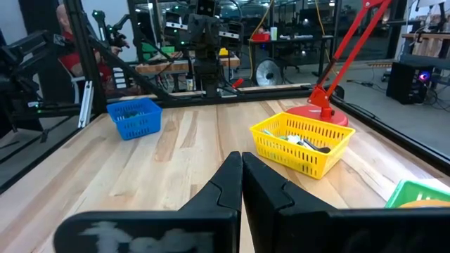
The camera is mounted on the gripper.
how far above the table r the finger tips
Approximately 17.8 cm
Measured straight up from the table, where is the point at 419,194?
Approximately 4.9 cm
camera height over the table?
Approximately 24.1 cm
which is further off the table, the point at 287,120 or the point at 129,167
The point at 287,120
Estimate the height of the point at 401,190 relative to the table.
Approximately 5.9 cm
